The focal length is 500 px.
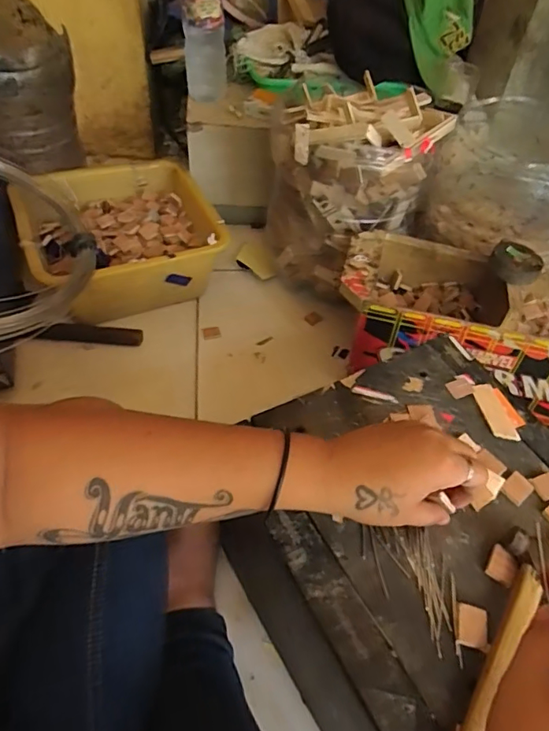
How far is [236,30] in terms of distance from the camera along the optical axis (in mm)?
1060

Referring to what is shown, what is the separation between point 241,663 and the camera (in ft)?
1.677

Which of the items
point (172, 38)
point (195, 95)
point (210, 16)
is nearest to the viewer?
point (210, 16)

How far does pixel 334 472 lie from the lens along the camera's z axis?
0.325 m

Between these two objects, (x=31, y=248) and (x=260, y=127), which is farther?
(x=260, y=127)

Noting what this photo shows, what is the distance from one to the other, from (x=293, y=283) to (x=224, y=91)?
0.361 metres

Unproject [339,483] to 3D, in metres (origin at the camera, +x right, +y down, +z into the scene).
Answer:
(0.043, 0.075, 0.323)

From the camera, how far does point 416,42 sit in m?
0.881

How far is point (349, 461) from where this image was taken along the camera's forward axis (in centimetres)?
32.8

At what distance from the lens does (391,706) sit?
1.023ft

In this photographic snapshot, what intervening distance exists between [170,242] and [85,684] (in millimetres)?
591

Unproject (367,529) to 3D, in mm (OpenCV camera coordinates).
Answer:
(72, 123, 383)

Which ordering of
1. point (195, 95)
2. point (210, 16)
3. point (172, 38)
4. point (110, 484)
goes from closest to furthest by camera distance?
point (110, 484)
point (210, 16)
point (195, 95)
point (172, 38)

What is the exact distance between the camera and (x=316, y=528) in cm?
38.4

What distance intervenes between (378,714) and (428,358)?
0.302 meters

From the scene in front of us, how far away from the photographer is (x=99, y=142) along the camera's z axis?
109.7 centimetres

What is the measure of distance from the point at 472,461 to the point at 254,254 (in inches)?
25.25

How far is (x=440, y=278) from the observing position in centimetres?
74.7

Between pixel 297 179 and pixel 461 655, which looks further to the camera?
pixel 297 179

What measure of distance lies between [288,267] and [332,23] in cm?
49.1

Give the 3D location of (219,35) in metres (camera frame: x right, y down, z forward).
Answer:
(-0.089, -0.547, 0.820)

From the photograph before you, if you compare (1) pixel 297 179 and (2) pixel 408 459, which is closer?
(2) pixel 408 459

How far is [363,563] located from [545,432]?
0.216 m
